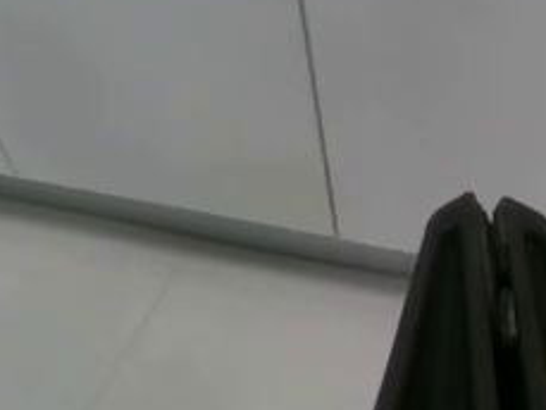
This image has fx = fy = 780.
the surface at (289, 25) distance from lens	25.4 inches
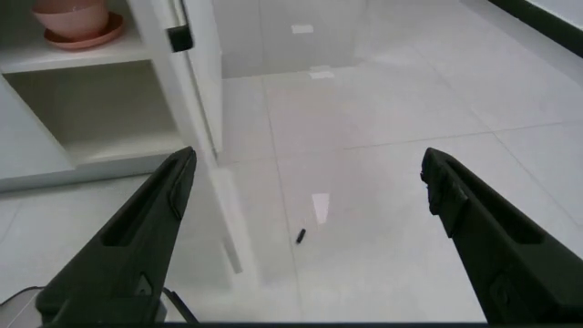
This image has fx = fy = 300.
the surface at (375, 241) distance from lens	29.4 inches
